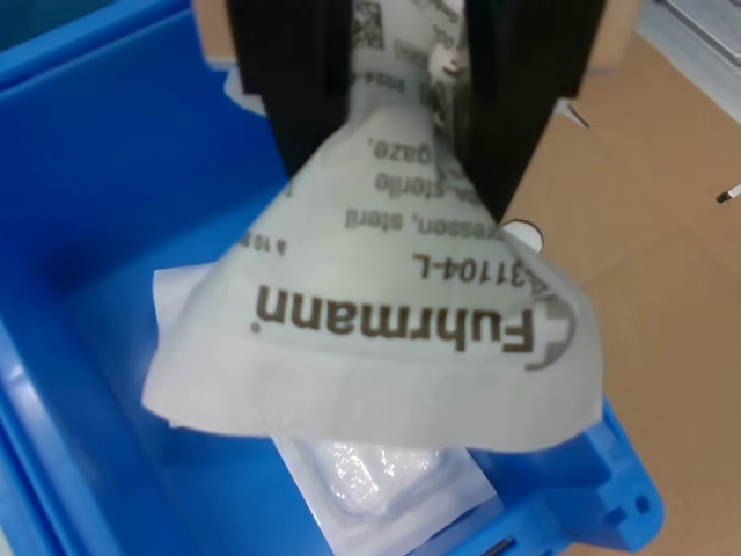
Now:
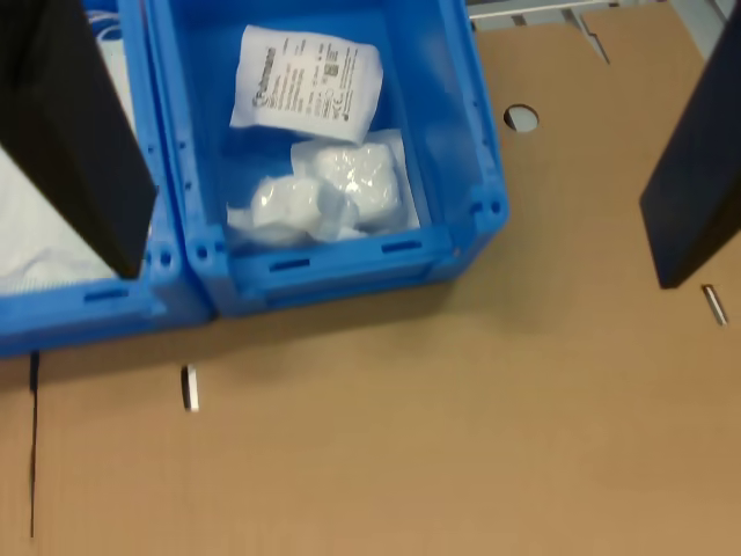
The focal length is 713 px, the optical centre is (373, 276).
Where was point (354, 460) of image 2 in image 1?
out of view
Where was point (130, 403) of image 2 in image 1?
out of view
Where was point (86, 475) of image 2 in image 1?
out of view
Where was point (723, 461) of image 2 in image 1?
out of view
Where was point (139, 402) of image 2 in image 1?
out of view
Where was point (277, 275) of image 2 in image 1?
out of view
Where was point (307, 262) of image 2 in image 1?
out of view
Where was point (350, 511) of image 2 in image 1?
out of view
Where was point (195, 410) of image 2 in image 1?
out of view
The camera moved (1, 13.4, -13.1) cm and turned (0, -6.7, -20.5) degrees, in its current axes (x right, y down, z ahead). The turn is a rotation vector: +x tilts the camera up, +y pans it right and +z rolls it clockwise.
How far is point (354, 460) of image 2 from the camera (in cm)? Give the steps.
Same point in image 1: out of view, so can't triangulate
Depth ≈ 38.0 cm
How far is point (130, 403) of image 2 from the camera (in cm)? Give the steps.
Same point in image 1: out of view, so can't triangulate
Depth ≈ 38.9 cm
